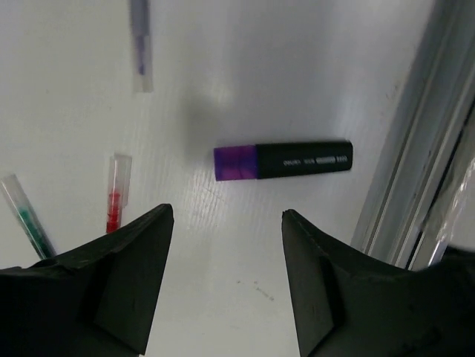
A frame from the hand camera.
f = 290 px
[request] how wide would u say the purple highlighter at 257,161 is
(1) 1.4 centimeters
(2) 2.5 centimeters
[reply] 2
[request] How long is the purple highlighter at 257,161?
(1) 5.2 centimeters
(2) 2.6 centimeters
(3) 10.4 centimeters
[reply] 3
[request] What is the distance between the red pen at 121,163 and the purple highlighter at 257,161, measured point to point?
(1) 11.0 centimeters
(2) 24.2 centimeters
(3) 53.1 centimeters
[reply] 1
